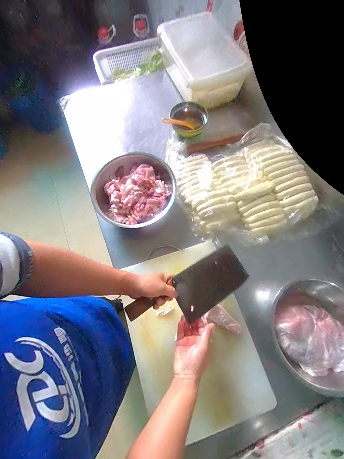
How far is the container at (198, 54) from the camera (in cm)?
70.4
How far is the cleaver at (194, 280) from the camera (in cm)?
43.0
